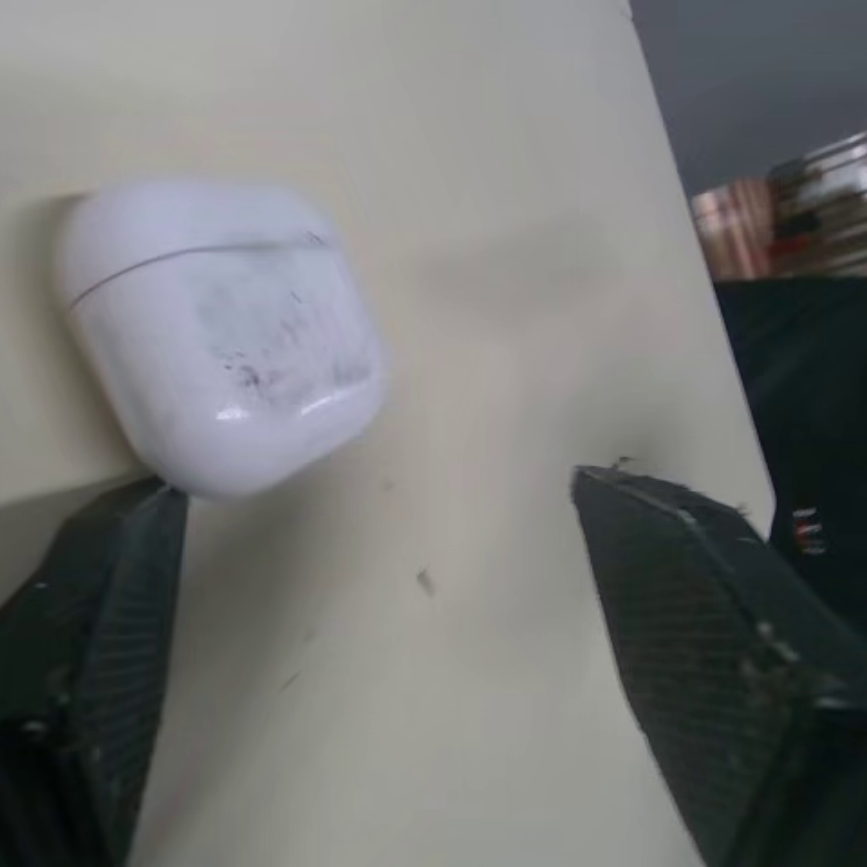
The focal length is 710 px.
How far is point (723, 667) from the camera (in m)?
0.065
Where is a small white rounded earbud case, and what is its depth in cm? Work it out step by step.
Pixel: (228, 335)
Edges: (161, 181), (289, 474)
Apparent size = sqrt((289 - 161)^2 + (474 - 181)^2) = 320 px
Physical size: about 3.9 cm
Depth = focal length * physical size / apparent size = 710 * 3.9 / 320 = 8.7 cm
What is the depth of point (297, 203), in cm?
10.6
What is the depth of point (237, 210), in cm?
9.3
